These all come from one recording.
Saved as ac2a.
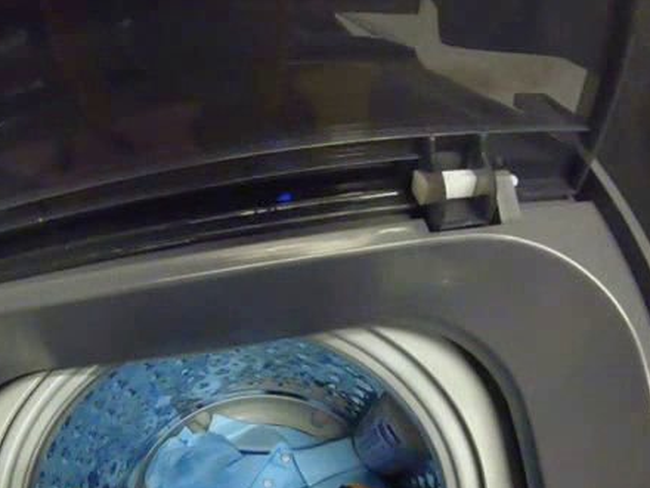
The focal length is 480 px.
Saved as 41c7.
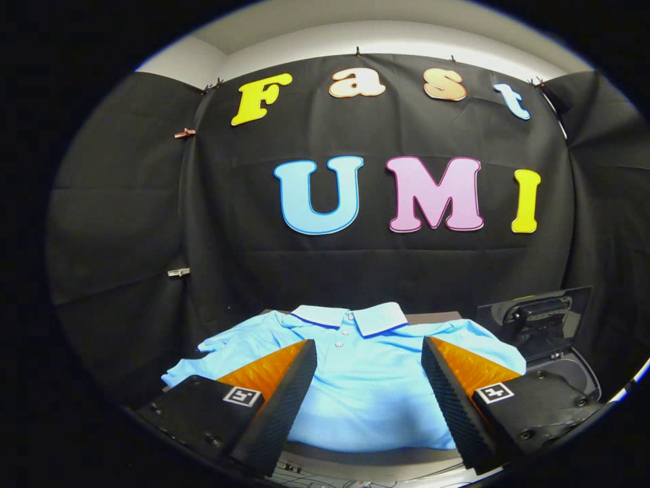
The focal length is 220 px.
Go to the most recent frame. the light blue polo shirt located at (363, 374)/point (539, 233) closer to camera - The light blue polo shirt located at (363, 374).
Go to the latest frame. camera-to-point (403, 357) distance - 21.2 cm.
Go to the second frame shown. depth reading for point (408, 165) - 70.3 cm.
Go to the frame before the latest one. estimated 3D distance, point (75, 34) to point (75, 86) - 2.0 cm.
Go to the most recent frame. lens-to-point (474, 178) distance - 65.2 cm.
